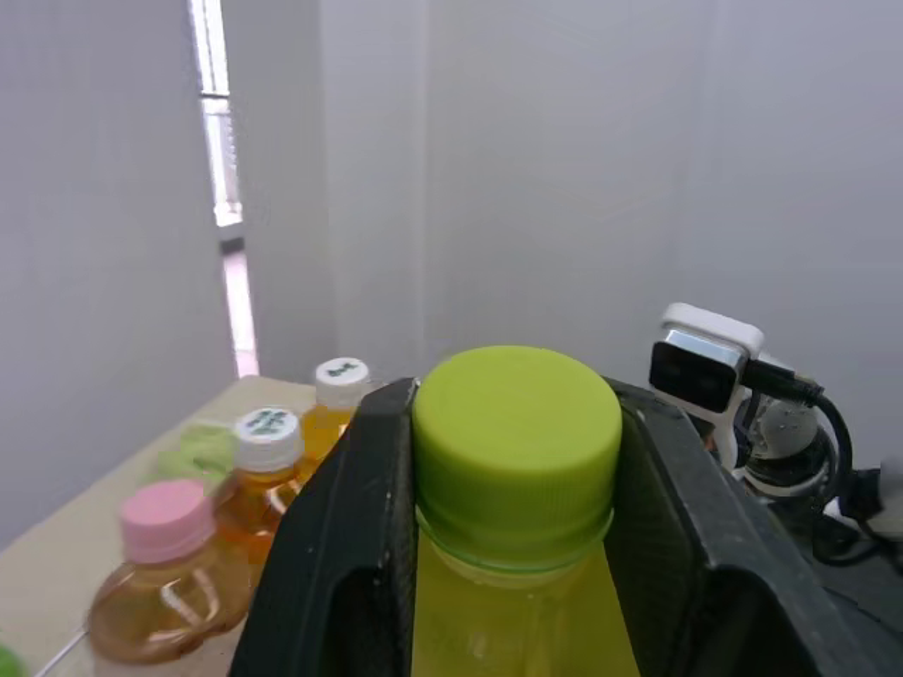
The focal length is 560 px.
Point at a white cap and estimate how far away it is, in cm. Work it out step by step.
Pixel: (268, 436)
Opposite edges: (266, 408), (269, 471)
Size in pixels = √((269 − 266)² + (471 − 408)²) = 63 px
Actual size ≈ 2.9 cm
Distance = focal length × actual size / size in pixels = 560 × 2.9 / 63 = 25.8 cm
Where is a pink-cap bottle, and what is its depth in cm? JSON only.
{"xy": [167, 612], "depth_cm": 21.2}
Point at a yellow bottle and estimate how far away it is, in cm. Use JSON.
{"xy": [343, 377], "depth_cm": 29.5}
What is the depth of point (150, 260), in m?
0.83
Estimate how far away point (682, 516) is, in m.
0.06
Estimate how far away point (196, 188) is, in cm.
88.0
